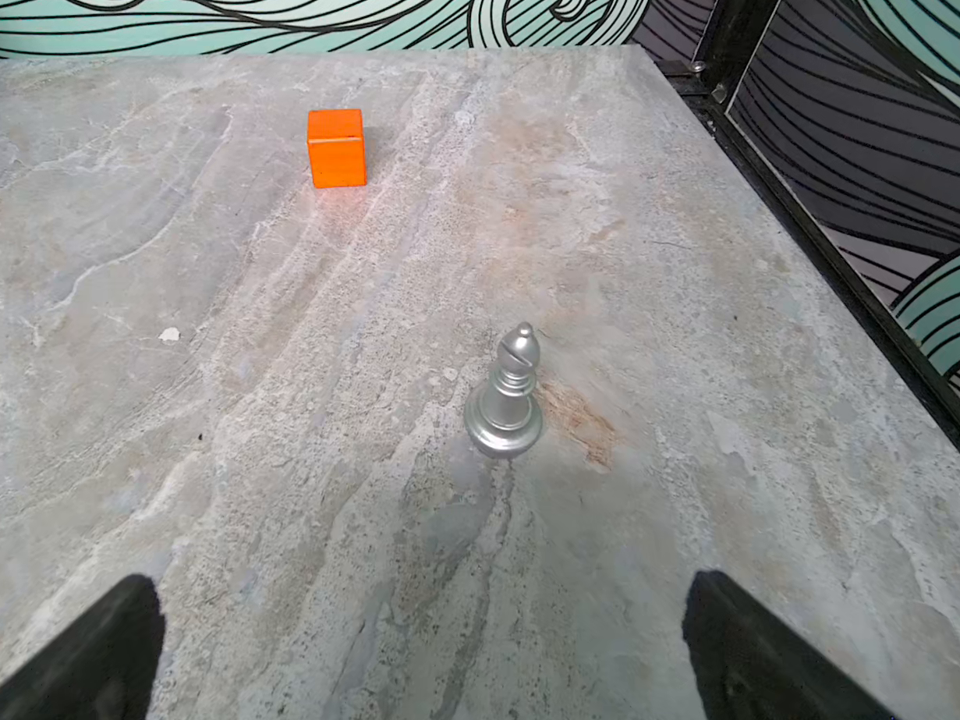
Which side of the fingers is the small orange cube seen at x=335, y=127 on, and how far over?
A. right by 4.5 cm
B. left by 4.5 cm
B

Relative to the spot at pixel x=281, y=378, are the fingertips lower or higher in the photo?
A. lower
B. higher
A

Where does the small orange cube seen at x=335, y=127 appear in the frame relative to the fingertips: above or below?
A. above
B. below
A

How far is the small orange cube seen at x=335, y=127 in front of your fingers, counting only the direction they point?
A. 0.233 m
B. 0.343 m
A

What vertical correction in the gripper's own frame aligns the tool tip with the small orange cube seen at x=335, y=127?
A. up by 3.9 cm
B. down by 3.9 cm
A

